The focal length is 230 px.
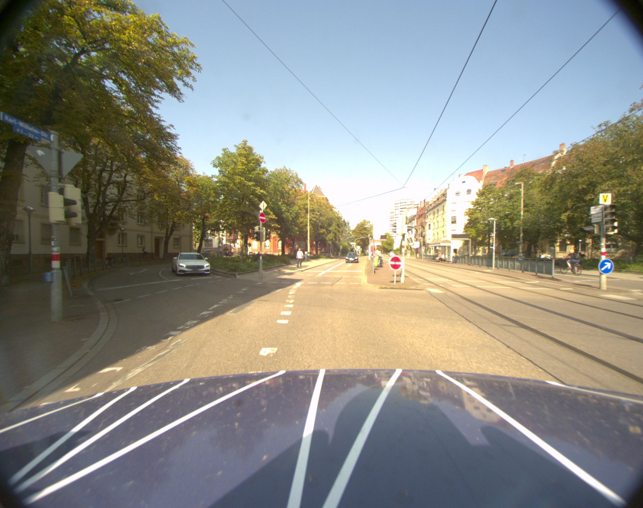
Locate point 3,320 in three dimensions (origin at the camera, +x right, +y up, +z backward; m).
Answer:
(-7.57, -1.51, -5.35)

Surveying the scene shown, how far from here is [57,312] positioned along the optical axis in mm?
6143

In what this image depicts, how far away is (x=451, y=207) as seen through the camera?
5759 cm

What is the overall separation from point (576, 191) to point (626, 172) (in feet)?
12.8

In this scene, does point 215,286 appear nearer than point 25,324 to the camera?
No

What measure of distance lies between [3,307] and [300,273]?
13028 mm

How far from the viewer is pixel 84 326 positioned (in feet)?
17.2

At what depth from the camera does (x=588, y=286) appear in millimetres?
10472

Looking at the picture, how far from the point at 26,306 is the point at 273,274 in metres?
10.9

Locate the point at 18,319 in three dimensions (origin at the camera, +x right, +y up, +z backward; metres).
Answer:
(-7.36, -1.52, -5.47)

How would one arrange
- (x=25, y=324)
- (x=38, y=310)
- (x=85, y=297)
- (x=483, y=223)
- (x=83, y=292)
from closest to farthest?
(x=25, y=324)
(x=38, y=310)
(x=85, y=297)
(x=83, y=292)
(x=483, y=223)

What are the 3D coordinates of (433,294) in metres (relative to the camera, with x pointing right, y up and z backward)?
(4.00, -1.36, -8.17)

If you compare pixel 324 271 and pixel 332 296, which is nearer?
pixel 332 296

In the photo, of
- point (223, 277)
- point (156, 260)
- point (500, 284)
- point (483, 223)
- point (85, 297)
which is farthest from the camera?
point (483, 223)

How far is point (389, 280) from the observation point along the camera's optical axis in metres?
12.1

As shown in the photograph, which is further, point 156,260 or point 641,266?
point 156,260

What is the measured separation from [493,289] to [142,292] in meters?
14.6

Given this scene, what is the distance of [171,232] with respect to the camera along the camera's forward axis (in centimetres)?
3012

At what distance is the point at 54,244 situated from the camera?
18.9m

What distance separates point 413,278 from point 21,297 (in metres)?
16.1

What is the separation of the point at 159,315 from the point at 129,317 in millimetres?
713

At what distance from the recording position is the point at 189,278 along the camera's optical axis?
43.8ft

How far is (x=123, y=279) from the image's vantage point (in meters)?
12.9
